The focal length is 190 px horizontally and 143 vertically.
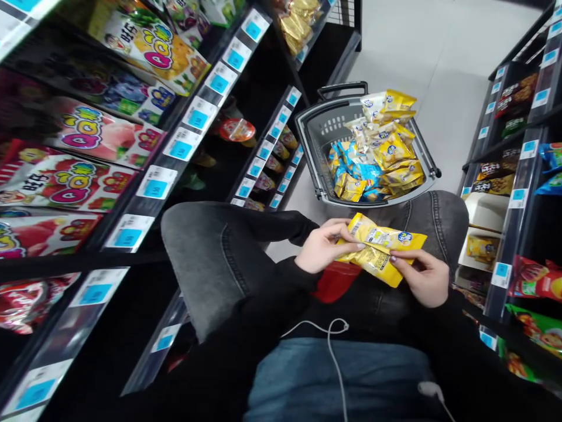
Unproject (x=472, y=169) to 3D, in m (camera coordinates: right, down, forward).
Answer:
(0.855, -0.264, 0.622)

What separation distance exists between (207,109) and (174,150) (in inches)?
5.16

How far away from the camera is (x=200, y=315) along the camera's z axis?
0.376m

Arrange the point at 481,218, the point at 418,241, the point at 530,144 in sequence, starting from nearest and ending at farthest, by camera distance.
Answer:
the point at 418,241
the point at 530,144
the point at 481,218

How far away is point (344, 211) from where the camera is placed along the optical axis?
2.943 feet

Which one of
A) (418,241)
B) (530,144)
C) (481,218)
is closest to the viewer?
(418,241)

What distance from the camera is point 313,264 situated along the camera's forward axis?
25.0 centimetres

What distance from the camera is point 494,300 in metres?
0.323

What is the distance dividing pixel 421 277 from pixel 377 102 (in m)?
0.648

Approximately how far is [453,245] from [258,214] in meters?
0.485

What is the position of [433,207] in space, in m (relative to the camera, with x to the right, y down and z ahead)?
(0.268, -0.007, 0.276)

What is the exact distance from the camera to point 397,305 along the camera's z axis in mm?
254

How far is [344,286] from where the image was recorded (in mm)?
406

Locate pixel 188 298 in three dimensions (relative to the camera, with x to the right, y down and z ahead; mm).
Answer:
(-138, 189, 395)

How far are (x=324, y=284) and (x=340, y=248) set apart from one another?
234mm

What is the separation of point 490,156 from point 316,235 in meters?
0.993

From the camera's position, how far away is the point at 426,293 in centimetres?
19.3

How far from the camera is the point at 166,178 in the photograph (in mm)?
496

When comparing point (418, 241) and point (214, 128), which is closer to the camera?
point (418, 241)

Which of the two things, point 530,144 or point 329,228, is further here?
point 530,144

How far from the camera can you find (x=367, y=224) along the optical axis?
0.263m

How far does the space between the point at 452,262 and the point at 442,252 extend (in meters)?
0.036
